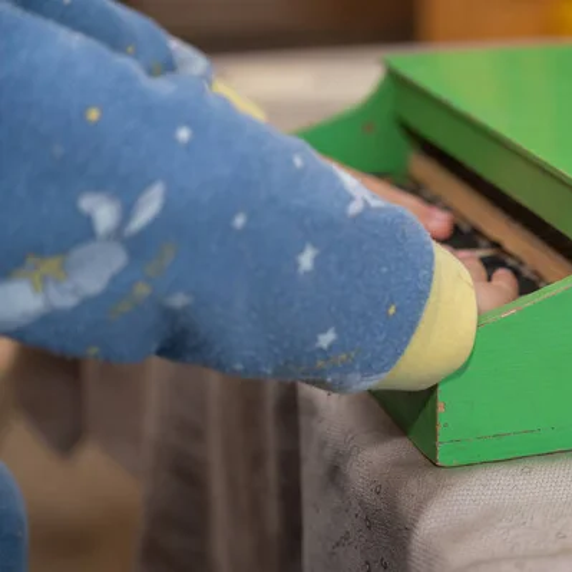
The true length of the yellow cuff located at x=439, y=330, not its pixel size, is 0.070 metres.
Looking through the camera, the yellow cuff located at x=439, y=330 is about 0.907 metres away.
